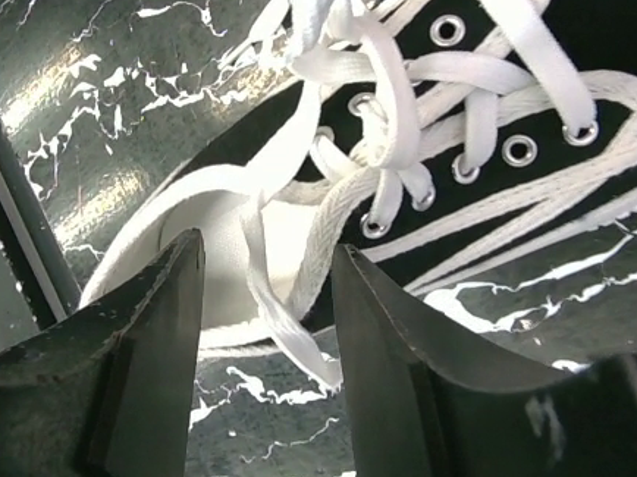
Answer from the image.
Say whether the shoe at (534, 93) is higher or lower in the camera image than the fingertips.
higher
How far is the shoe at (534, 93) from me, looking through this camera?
14.9 cm
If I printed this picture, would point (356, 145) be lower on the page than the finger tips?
no
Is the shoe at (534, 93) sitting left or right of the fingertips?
right
